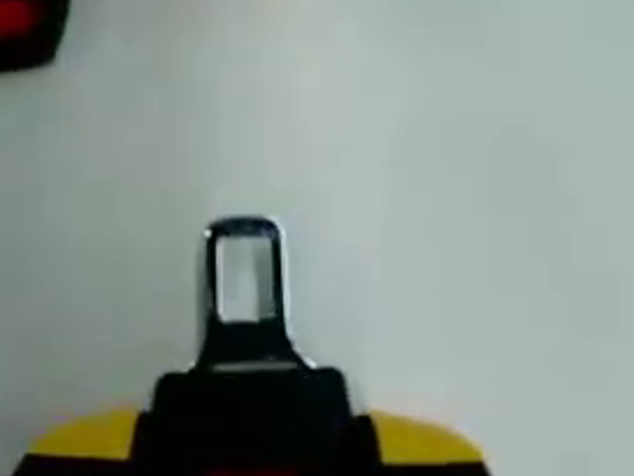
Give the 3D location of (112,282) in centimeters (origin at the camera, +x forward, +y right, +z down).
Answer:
(13.9, -6.1, 1.4)

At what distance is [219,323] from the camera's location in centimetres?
13.2

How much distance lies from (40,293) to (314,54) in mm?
128

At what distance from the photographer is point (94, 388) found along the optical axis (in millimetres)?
128

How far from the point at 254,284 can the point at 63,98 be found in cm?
9.8

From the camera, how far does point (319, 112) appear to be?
16.7 cm

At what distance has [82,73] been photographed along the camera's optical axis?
0.530 feet

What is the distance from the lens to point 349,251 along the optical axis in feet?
0.50

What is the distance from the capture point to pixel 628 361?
152 mm

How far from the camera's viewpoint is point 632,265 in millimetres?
164

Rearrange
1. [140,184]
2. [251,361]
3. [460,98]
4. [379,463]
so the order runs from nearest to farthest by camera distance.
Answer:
[379,463] < [251,361] < [140,184] < [460,98]

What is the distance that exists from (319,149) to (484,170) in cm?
6.0

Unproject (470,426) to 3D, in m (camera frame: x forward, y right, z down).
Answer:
(0.139, 0.048, 0.057)

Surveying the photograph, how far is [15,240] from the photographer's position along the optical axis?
13.8 cm

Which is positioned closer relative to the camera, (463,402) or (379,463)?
(379,463)

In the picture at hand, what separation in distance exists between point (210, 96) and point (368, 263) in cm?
7.9

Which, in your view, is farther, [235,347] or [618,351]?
[618,351]

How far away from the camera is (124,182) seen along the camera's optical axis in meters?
0.15

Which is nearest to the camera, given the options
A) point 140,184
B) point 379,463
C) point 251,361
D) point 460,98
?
point 379,463

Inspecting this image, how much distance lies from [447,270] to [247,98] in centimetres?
8.9

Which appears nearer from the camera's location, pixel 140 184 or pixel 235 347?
pixel 235 347

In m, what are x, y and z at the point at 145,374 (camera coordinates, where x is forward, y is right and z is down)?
(0.132, -0.048, 0.040)
